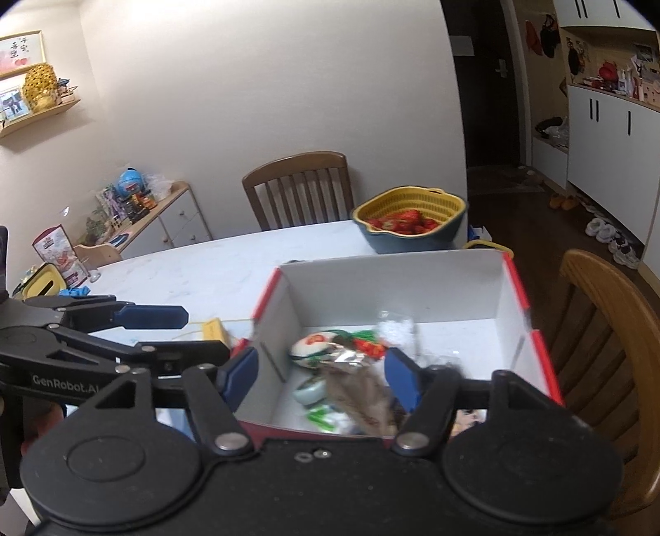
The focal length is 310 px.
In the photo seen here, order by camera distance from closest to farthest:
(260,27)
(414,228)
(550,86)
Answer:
(414,228)
(260,27)
(550,86)

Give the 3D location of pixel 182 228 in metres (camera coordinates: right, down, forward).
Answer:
(-0.647, -0.243, 1.288)

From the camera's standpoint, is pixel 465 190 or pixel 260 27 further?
pixel 465 190

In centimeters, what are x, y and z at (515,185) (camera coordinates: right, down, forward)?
(166.6, -83.8, 219.9)

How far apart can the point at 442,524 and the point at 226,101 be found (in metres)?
1.422

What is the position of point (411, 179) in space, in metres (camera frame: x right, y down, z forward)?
(0.387, -0.448, 1.265)

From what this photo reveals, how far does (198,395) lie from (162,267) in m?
0.776

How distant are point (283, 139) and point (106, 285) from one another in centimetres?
90.6

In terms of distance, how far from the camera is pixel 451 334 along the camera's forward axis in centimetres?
36.5

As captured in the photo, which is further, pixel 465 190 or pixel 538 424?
pixel 465 190

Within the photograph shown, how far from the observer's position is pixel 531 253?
1.546 m

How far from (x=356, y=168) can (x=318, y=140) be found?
0.206 metres

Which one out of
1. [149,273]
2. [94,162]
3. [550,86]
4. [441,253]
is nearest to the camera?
[441,253]

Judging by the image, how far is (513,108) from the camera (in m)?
2.166

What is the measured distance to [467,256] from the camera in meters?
0.320

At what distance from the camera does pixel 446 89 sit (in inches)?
39.41

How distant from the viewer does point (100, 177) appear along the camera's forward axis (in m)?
1.132

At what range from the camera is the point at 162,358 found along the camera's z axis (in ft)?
0.457

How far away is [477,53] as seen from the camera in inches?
76.12

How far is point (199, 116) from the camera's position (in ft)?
3.781

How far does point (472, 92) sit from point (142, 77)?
260.0 centimetres

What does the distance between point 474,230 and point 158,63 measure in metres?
1.815

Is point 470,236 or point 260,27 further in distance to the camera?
point 470,236
